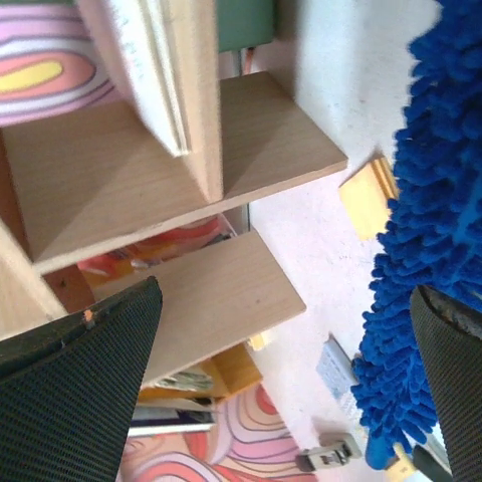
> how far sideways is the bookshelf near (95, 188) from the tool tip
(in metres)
0.137 m left
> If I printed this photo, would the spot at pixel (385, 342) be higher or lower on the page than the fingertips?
lower
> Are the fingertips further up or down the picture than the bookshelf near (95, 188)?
down
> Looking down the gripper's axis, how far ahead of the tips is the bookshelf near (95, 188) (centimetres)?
12.7 cm
